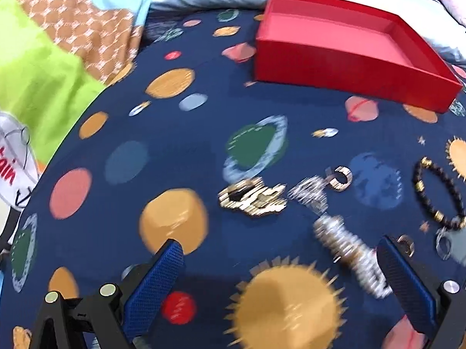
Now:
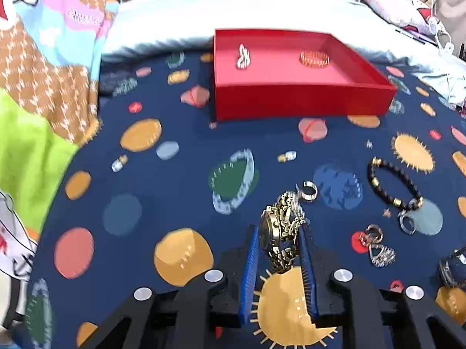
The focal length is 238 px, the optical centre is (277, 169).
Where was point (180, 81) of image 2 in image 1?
[226, 35]
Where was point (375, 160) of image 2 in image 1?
[425, 160]
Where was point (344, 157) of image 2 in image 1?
[391, 148]
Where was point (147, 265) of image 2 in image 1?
[132, 223]
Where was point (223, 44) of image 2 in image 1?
[280, 3]
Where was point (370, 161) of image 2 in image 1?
[419, 160]
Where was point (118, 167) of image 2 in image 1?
[136, 112]
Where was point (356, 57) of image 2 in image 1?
[423, 44]
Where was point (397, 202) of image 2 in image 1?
[439, 216]
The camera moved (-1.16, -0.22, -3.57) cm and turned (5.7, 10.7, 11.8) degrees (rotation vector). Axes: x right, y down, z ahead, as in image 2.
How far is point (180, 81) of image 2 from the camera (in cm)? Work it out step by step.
Same point in image 1: (226, 35)
Lens distortion: too large to triangulate
Depth by eye ≈ 32.5 cm
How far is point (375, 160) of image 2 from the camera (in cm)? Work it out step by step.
Same point in image 1: (425, 160)
Lens distortion: too large to triangulate
Depth by eye ≈ 24.7 cm
